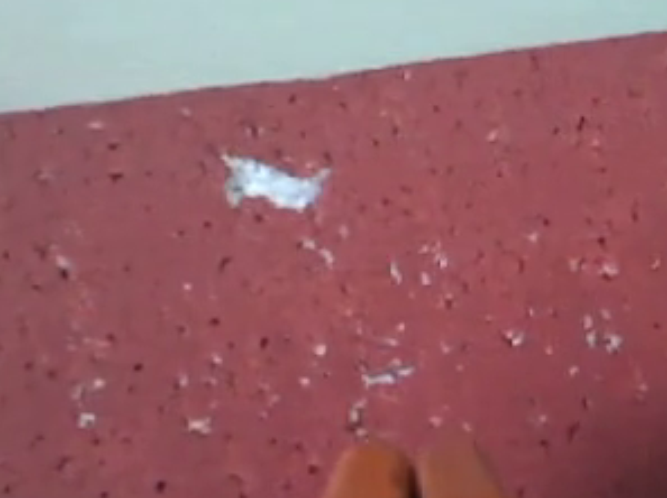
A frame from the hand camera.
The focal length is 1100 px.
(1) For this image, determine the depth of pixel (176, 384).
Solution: Approx. 191 mm
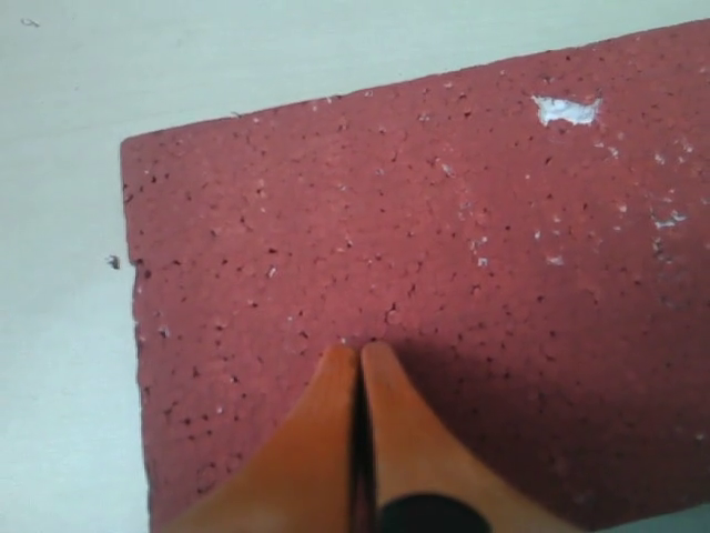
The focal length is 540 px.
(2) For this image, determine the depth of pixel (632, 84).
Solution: Approx. 157 mm
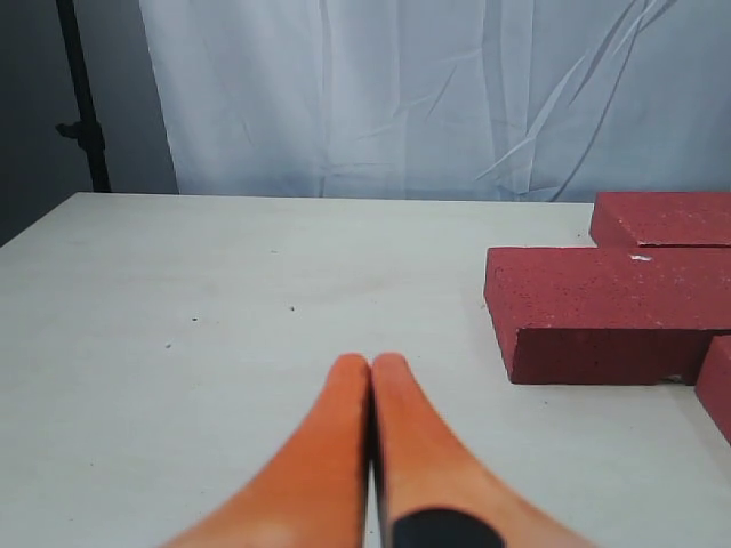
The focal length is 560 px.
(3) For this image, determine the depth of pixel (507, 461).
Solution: Approx. 341 mm
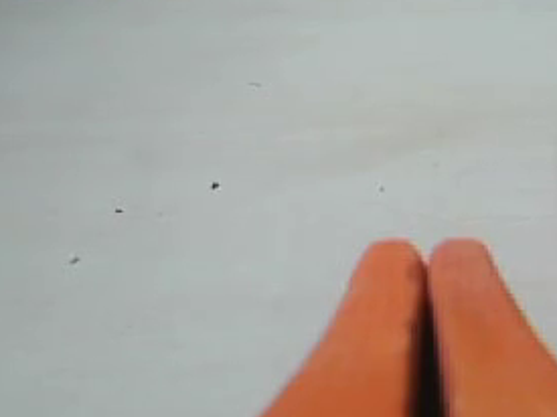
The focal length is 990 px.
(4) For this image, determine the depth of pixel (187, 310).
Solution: Approx. 434 mm
